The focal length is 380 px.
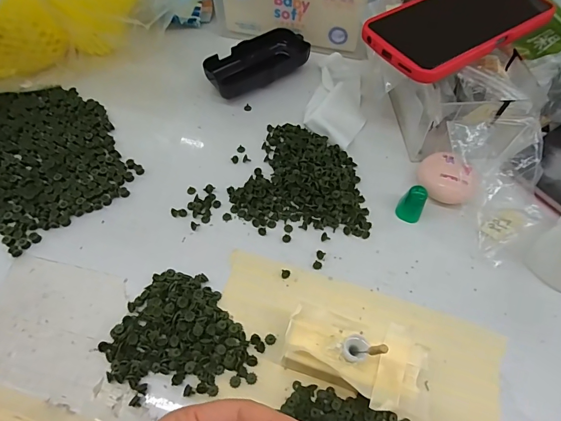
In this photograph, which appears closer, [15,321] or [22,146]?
[15,321]

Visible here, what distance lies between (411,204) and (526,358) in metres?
0.131

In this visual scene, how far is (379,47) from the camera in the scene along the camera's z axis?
30.7cm

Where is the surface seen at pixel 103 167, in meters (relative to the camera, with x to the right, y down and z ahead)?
(-0.155, -0.038, 0.329)

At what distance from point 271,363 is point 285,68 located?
0.286 meters

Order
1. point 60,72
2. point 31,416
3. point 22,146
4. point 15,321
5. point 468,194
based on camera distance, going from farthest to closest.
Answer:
point 60,72 → point 22,146 → point 468,194 → point 15,321 → point 31,416

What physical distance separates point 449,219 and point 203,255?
0.199 m

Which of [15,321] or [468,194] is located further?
[468,194]

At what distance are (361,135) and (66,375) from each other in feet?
0.995

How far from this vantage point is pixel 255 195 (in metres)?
0.313

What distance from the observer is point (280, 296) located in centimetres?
27.8

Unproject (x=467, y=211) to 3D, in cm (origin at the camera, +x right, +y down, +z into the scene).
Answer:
(15.1, 0.1, 30.3)

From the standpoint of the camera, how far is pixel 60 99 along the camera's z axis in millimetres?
372

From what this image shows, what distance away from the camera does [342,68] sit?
40.6cm

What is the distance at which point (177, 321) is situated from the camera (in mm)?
256

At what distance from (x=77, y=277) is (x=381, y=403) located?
22.9 centimetres

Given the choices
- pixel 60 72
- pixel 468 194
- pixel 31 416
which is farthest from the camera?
pixel 60 72

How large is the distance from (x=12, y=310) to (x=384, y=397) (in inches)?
10.10

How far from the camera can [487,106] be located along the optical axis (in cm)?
29.3

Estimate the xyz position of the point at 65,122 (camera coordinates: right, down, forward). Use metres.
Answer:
(-0.204, -0.083, 0.356)

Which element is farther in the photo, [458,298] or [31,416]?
[458,298]

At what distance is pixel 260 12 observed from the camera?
0.404 metres

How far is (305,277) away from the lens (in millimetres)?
285
